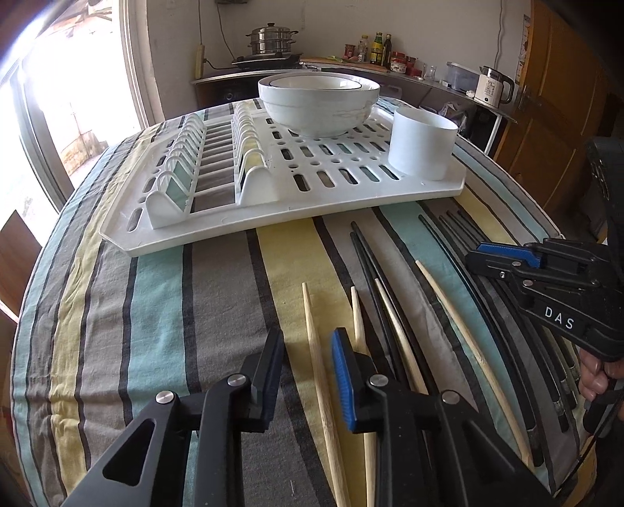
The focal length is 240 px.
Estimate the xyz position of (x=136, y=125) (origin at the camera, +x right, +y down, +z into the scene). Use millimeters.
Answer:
(-967, -827, 883)

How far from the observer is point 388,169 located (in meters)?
0.23

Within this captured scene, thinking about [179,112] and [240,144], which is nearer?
[240,144]

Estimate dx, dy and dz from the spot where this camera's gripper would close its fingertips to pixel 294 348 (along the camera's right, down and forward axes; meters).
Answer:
(-0.008, 0.006, -0.004)

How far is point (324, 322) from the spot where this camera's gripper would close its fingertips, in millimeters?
12

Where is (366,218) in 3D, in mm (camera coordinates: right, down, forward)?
(47, -45, 187)

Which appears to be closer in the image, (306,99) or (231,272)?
(231,272)

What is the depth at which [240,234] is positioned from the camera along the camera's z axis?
0.17 meters

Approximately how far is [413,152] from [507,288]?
0.15 m

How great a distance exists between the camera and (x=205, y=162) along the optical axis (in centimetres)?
23.8

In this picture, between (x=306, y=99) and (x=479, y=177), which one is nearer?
(x=306, y=99)

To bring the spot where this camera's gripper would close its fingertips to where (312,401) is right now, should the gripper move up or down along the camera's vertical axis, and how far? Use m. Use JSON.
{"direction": "down", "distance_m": 0.030}

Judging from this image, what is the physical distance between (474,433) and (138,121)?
155.9 cm

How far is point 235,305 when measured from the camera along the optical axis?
141 mm

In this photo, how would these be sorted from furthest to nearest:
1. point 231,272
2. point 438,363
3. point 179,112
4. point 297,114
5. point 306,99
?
point 179,112 > point 297,114 > point 306,99 > point 231,272 > point 438,363

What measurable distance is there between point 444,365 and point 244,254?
5.89 inches

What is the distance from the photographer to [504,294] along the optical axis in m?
0.15

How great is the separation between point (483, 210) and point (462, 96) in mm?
1178

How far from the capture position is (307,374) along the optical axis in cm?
11.8

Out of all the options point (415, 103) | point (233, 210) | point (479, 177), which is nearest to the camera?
point (233, 210)

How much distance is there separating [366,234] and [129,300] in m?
0.18

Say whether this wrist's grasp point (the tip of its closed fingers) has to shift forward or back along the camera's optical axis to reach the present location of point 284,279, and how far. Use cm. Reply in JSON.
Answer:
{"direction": "forward", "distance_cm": 2.2}

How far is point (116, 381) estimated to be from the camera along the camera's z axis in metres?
0.10

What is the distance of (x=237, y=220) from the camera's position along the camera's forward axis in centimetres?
16.1

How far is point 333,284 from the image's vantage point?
0.495ft

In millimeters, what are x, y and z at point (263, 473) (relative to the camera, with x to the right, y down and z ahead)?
(-23, 99, 86)

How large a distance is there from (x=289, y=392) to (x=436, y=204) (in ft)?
0.69
